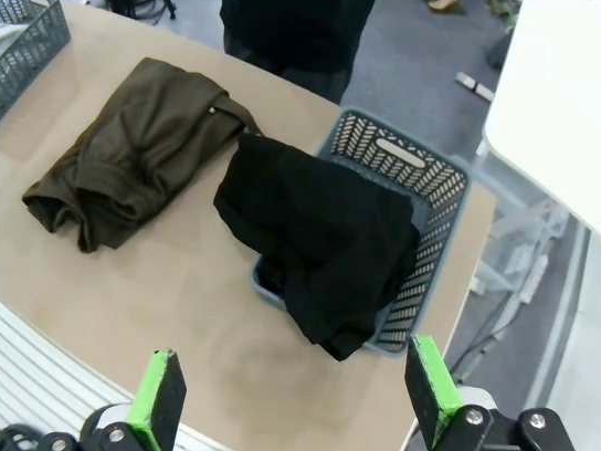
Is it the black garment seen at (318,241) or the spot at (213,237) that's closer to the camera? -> black garment seen at (318,241)
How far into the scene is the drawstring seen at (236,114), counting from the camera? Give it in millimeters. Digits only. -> 612
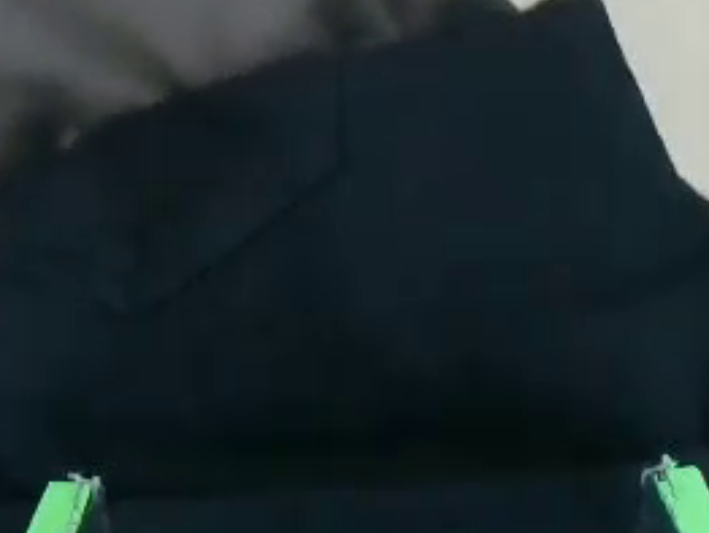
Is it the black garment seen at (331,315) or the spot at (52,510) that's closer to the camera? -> spot at (52,510)
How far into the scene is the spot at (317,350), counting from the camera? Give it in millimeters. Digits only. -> 240
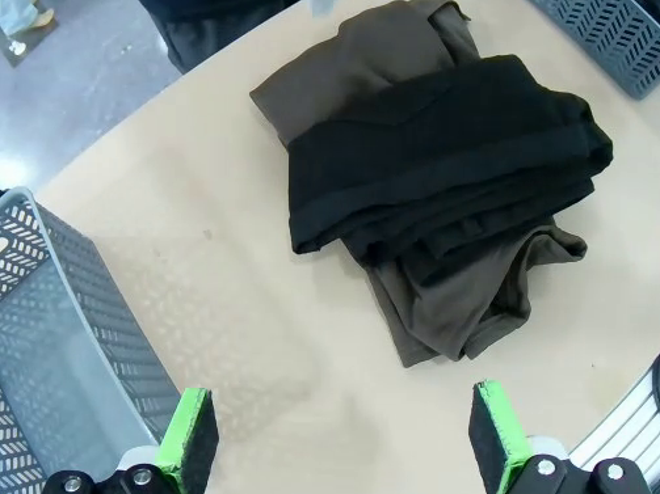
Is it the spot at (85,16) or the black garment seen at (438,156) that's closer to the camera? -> black garment seen at (438,156)
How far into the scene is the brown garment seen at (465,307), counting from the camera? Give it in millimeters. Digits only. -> 386
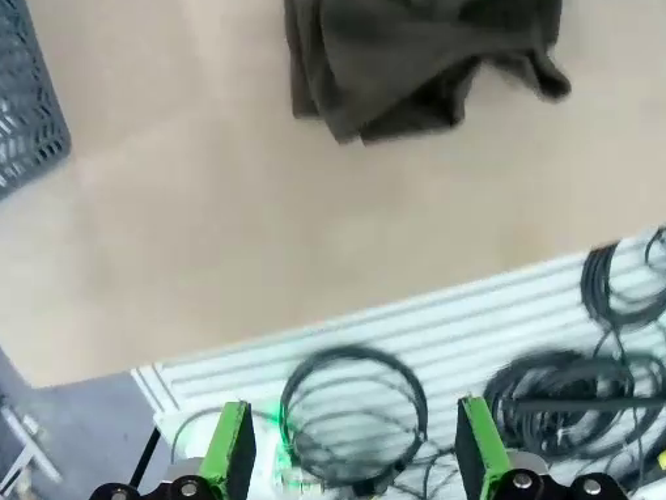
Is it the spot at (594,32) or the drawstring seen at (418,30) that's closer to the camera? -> drawstring seen at (418,30)
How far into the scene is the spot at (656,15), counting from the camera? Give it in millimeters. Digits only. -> 288
